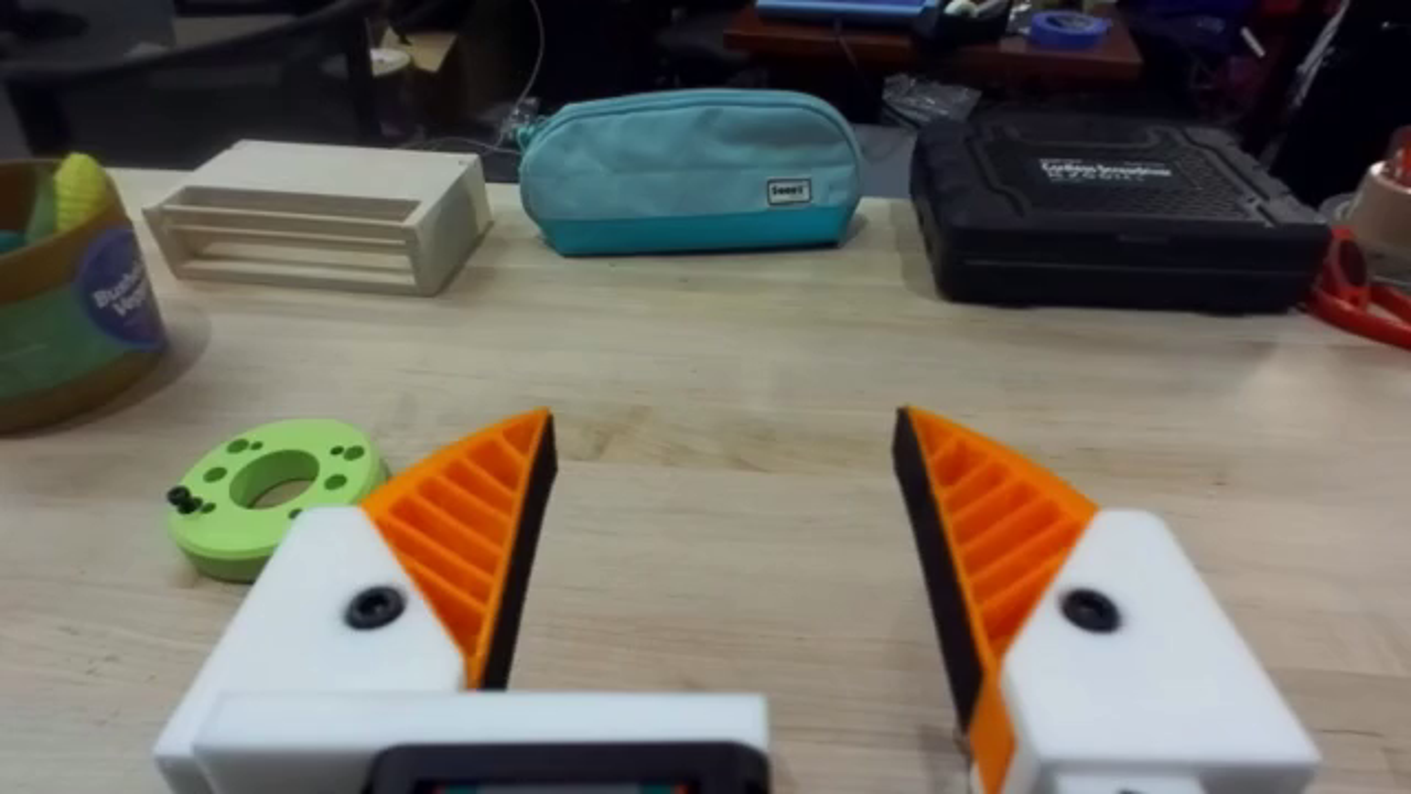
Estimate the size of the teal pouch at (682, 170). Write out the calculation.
Physical size ≈ 23.8 cm
Opposite edges: (518, 178), (862, 163)
Size in pixels = √((862 − 518)² + (178 − 163)²) = 344 px
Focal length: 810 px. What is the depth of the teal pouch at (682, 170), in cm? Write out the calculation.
Depth = focal length × physical size / size in pixels = 810 × 23.8 / 344 = 56.0 cm
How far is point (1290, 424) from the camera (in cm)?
43.0
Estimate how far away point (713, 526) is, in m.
0.373
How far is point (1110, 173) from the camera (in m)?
0.530
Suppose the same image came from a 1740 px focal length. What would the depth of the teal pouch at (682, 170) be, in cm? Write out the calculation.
Depth = focal length × physical size / size in pixels = 1740 × 23.8 / 344 = 120.4 cm
